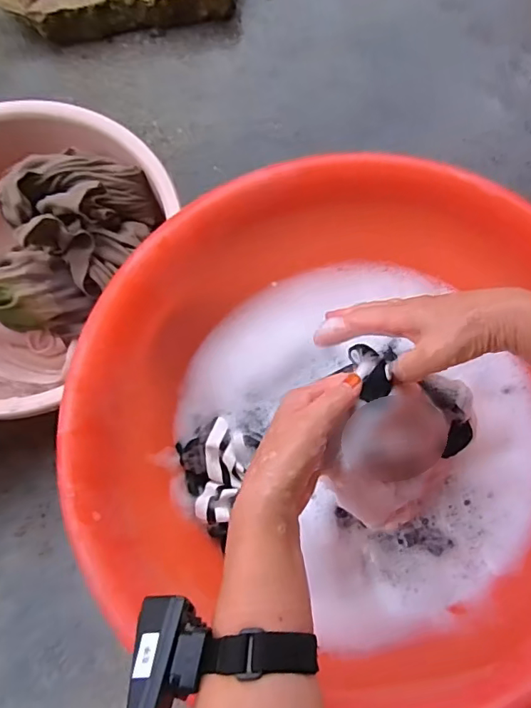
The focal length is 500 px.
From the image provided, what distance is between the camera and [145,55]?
84.2 centimetres

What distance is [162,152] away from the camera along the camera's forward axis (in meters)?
0.789

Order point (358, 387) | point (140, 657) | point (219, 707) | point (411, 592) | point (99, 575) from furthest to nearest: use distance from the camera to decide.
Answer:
point (411, 592), point (99, 575), point (358, 387), point (140, 657), point (219, 707)

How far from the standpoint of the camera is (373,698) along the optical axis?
1.244ft

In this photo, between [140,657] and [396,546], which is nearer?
[140,657]

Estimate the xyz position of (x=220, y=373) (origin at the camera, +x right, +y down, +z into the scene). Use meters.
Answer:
(-0.042, 0.030, 0.580)

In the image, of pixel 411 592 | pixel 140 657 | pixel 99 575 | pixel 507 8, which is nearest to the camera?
pixel 140 657

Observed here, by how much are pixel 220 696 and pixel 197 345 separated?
1.227ft

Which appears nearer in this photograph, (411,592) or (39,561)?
(411,592)

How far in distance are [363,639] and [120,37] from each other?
88.7 cm

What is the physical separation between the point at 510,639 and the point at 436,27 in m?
0.830

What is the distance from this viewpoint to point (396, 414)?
398mm

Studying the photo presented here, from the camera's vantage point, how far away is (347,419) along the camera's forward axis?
0.381 meters

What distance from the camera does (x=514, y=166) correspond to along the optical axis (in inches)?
26.68

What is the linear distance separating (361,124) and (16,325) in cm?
52.0

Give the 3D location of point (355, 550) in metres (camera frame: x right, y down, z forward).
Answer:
(0.101, 0.220, 0.517)

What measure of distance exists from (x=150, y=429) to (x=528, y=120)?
25.54 inches

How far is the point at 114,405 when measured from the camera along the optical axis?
19.64 inches

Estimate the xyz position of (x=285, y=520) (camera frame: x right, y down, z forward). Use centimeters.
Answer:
(1.6, 11.7, 33.5)

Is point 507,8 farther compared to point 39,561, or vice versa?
point 507,8

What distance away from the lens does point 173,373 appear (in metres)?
0.580

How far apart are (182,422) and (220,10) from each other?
0.625 m

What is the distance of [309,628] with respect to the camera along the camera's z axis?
30.7 centimetres
